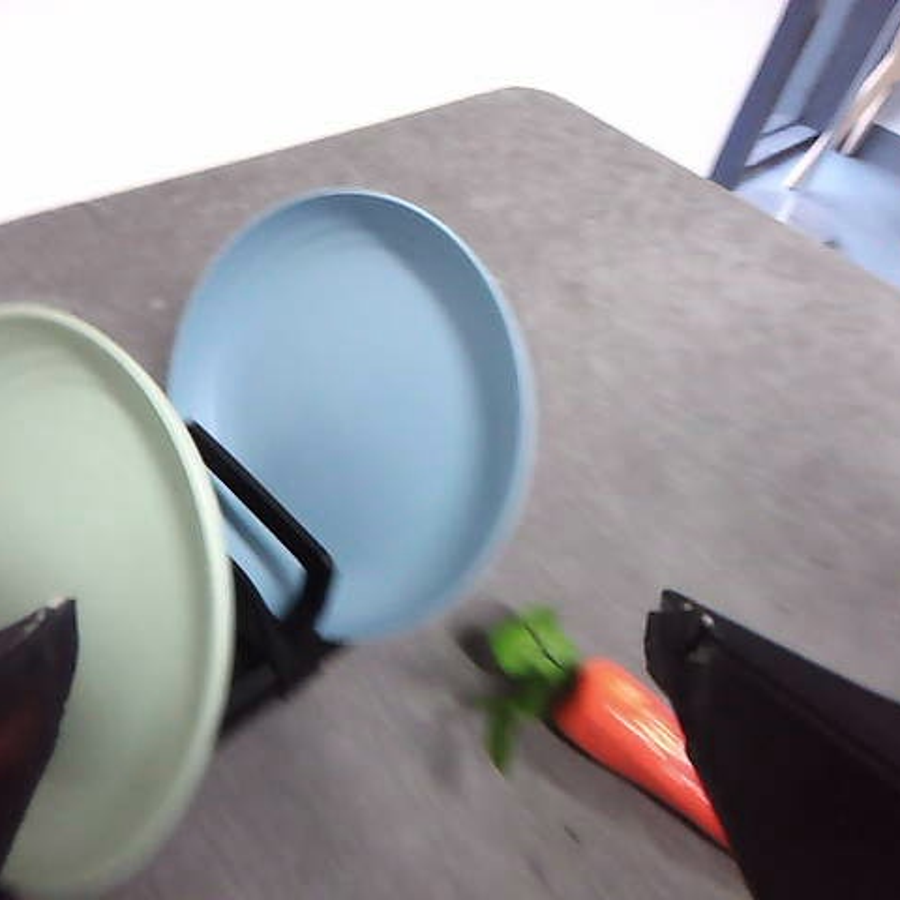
Determine how far the end effector tips are from the green plate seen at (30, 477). Give it in millimetres. Tell me briefly.
Straight-line range from the fingertips to the green plate: 242mm.
